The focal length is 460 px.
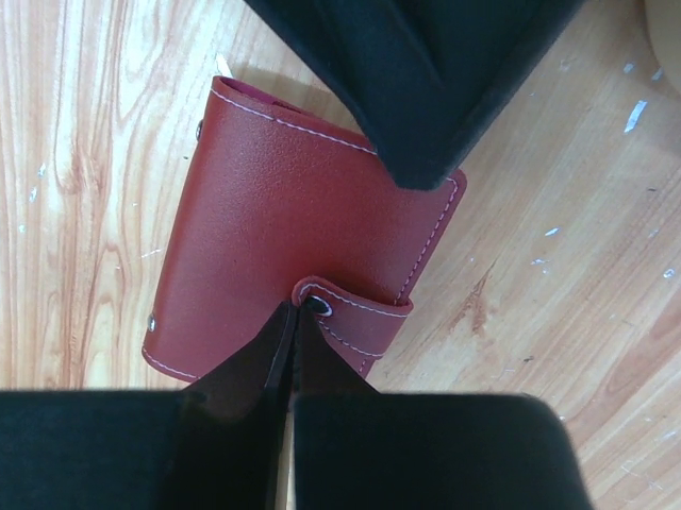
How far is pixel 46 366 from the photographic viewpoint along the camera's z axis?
194 millimetres

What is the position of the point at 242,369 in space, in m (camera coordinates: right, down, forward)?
(-0.019, 0.022, 0.088)

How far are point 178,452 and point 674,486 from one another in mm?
235

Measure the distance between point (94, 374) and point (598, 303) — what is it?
20.0cm

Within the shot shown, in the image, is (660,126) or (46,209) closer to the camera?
(660,126)

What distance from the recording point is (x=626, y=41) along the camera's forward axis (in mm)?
120

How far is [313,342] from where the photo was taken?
0.348 feet

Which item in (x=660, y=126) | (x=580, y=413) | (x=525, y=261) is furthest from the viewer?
(x=580, y=413)

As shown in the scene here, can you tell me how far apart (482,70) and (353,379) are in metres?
0.057

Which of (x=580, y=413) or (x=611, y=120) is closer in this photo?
(x=611, y=120)

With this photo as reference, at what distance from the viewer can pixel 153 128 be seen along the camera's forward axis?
13.9cm

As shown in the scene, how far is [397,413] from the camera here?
3.3 centimetres

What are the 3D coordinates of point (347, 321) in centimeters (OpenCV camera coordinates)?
(0.2, 2.1, 14.5)

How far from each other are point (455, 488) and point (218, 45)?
129 millimetres

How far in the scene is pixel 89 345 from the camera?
0.610 ft

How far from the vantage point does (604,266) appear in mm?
150

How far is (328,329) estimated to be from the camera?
0.146m

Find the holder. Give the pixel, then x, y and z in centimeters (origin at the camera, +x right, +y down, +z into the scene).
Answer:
[271, 223], at (-2.1, -0.9, 13.5)
